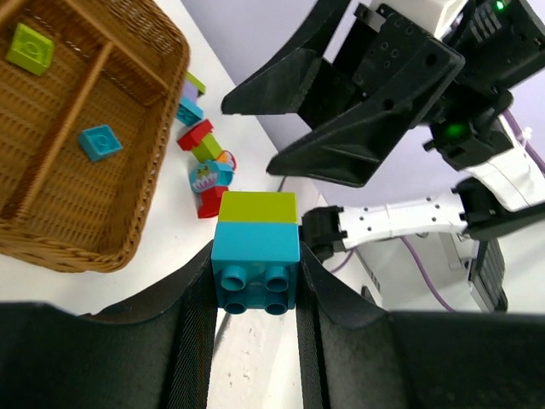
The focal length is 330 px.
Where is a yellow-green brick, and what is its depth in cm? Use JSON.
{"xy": [241, 206], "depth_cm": 13.5}
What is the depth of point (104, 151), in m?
0.38
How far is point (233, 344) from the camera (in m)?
0.49
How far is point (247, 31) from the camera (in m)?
0.69
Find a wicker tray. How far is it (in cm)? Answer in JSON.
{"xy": [74, 212], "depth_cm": 34.8}
